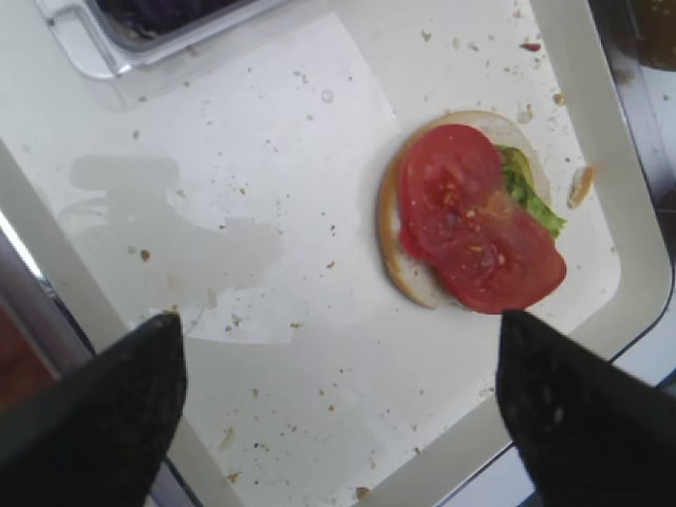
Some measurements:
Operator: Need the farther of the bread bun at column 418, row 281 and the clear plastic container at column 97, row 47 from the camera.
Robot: bread bun
